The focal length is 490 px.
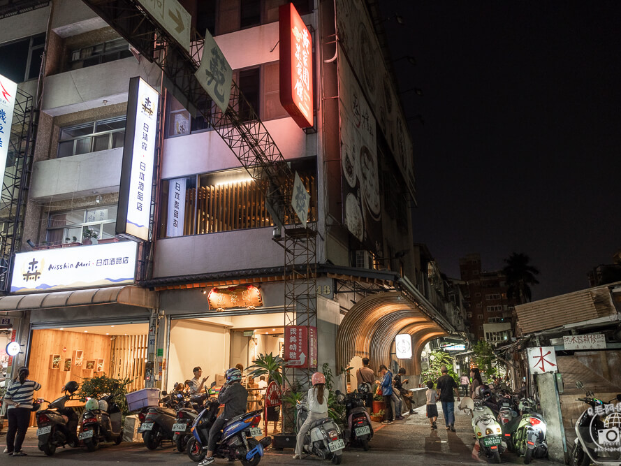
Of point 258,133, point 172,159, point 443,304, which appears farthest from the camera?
point 443,304

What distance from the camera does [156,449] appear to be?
11.1 meters

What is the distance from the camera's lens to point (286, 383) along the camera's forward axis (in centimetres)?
1319

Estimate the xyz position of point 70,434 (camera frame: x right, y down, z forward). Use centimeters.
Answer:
(-525, 440, 1058)

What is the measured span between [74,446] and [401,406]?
37.2 ft

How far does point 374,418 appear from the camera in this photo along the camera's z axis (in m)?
16.8

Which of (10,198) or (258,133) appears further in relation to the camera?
(10,198)

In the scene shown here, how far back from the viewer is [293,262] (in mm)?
14041

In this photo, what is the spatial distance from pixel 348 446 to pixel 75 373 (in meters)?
12.2

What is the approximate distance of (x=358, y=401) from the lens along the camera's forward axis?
11126 millimetres

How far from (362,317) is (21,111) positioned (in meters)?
16.0

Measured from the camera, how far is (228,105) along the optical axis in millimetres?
11981

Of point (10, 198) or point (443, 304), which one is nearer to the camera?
point (10, 198)

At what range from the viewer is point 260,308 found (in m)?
14.8

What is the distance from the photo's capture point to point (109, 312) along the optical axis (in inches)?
639

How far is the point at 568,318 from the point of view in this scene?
34.8 ft

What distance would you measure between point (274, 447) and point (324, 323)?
13.5 feet

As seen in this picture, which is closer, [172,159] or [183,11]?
[183,11]

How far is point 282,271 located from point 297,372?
283cm

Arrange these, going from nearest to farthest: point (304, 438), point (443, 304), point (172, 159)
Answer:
point (304, 438) → point (172, 159) → point (443, 304)

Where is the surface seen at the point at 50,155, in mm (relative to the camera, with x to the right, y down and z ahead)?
(-10336, -3085, 19234)

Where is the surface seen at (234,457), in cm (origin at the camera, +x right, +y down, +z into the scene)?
(-133, 392, 847)

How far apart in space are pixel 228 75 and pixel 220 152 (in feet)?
14.2
